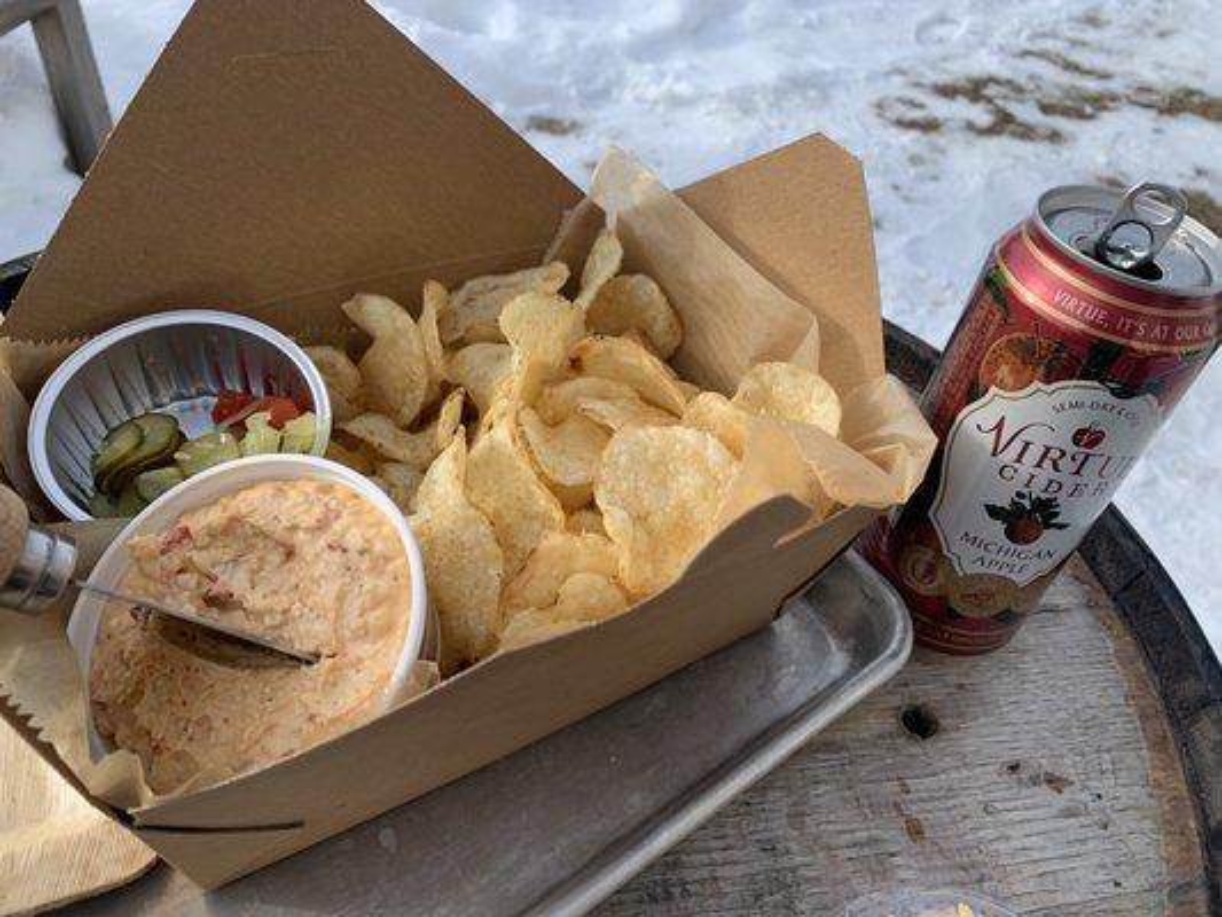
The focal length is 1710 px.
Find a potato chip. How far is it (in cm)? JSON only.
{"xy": [459, 560], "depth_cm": 50.1}
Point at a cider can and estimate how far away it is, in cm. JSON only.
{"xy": [1046, 404], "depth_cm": 45.8}
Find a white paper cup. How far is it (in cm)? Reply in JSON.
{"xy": [221, 489], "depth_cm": 51.7}
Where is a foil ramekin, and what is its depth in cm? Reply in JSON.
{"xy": [159, 383], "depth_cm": 58.7}
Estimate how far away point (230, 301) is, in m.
0.580
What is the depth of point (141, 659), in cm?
47.3
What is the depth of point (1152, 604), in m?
0.543
